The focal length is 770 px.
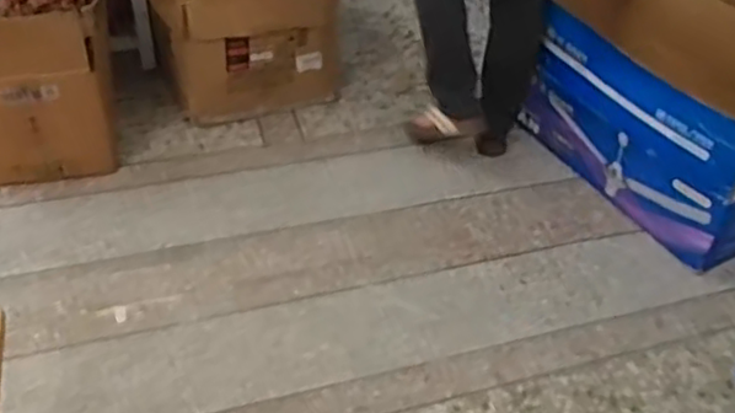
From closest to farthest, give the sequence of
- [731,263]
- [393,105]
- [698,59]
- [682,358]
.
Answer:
[682,358] < [731,263] < [698,59] < [393,105]

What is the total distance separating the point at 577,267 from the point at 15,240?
116.6 centimetres

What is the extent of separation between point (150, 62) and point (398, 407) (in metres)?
1.12

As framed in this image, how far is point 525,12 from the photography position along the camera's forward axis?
1.72m

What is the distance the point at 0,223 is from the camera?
64.36 inches

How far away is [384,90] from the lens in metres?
2.10

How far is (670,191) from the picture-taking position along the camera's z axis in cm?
156.8

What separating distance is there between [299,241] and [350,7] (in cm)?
100.5

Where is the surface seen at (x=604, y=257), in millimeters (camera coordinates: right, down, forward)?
(501, 106, 1626)

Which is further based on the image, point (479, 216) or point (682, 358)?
point (479, 216)

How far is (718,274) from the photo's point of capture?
1607mm

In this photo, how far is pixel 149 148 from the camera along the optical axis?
5.904ft

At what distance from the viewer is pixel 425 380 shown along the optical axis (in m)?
1.39

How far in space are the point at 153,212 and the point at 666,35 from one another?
1.27 meters

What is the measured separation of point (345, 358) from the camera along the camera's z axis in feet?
4.66

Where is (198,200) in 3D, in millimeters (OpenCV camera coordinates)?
(-368, -14, 1690)

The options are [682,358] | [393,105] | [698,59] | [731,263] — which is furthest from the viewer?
[393,105]

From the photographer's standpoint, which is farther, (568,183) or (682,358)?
(568,183)

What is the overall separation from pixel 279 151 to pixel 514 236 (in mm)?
601

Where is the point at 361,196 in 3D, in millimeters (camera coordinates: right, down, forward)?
(-12, -27, 1858)

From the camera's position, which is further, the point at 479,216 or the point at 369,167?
the point at 369,167

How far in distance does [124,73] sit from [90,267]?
62.4 centimetres

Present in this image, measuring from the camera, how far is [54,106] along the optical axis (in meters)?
1.57
